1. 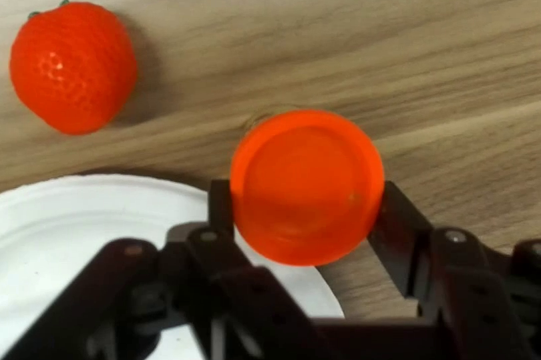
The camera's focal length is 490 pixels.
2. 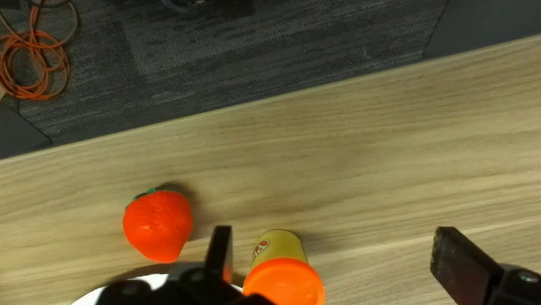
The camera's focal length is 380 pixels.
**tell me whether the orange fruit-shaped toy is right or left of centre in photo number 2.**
left

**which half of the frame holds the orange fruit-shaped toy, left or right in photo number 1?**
left

